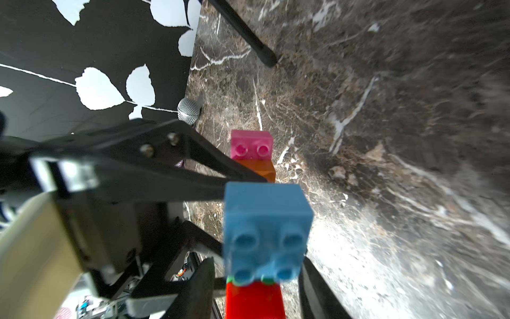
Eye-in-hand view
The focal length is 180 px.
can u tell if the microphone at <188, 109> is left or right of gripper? Left
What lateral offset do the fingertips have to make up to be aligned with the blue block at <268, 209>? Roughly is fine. Right 5 mm
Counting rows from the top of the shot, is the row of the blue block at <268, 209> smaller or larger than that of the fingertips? Smaller
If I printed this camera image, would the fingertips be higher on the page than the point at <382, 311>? Yes
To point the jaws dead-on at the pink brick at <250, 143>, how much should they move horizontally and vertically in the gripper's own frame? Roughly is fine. Left 2 mm; up 41 mm
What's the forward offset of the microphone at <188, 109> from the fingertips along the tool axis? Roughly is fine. 348 mm
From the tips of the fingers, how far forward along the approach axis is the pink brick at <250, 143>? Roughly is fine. 64 mm
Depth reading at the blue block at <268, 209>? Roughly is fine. 63 mm
